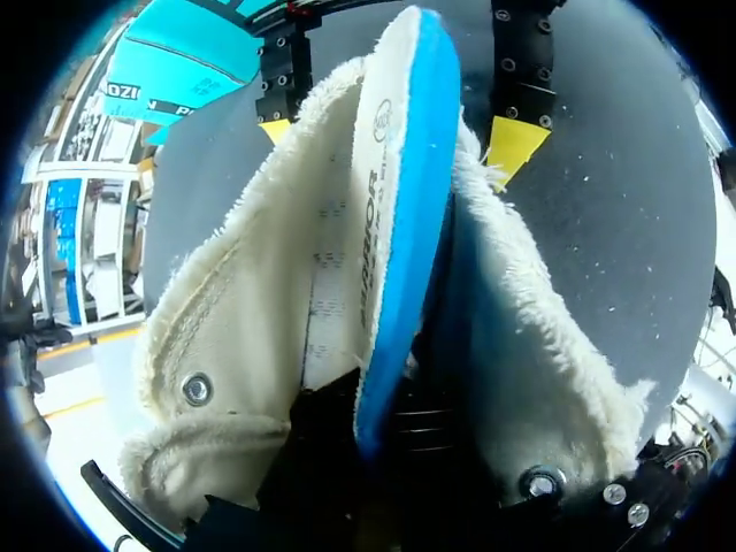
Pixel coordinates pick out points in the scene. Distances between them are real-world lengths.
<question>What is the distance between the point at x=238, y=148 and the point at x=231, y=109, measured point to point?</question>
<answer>roughly 55 mm</answer>
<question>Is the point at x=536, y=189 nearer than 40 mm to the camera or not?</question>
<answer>no</answer>
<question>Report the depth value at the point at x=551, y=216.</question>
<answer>roughly 86 mm</answer>
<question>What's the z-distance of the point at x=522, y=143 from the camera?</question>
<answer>roughly 79 mm</answer>
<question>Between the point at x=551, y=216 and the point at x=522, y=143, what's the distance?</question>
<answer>roughly 36 mm</answer>
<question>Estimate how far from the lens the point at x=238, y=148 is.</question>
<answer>roughly 143 mm</answer>
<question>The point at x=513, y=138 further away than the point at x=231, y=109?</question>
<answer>no</answer>
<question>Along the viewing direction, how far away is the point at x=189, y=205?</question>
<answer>roughly 170 mm</answer>
